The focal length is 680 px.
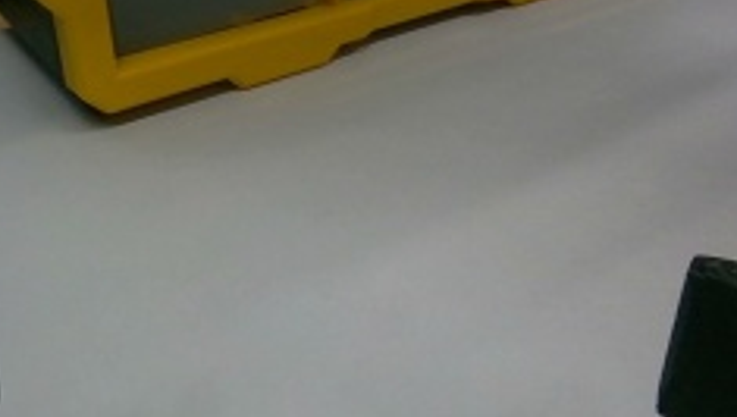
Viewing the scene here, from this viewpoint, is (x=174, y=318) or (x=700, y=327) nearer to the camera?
(x=700, y=327)

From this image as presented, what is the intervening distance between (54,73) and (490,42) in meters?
0.224

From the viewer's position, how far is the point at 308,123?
296mm

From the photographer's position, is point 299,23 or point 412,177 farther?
point 299,23

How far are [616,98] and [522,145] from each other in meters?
0.069

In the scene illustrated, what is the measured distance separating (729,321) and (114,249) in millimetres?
189

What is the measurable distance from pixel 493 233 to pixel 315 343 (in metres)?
0.084

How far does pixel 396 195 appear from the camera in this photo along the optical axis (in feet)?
0.853

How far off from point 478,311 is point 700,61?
23.9cm

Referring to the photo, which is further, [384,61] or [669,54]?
[669,54]

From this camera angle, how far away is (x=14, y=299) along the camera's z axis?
195 millimetres

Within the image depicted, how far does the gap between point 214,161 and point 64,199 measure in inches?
2.37

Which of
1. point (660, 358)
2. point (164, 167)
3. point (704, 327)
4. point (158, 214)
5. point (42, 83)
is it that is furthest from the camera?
point (42, 83)

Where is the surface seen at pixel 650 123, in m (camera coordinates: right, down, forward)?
(0.122, -0.036, 0.324)

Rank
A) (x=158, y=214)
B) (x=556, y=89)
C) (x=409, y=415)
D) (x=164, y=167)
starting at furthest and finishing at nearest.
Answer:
1. (x=556, y=89)
2. (x=164, y=167)
3. (x=158, y=214)
4. (x=409, y=415)

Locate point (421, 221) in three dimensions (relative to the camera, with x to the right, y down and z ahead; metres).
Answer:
(0.018, 0.005, 0.250)

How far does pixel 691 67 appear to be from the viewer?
1.234 feet

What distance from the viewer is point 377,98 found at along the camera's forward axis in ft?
1.050

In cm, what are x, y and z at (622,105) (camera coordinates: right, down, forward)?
(11.4, -4.7, 33.7)

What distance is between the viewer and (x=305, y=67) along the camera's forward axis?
333 millimetres

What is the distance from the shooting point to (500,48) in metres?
0.375

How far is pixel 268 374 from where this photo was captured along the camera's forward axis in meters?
0.185

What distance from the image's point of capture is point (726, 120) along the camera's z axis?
1.090ft
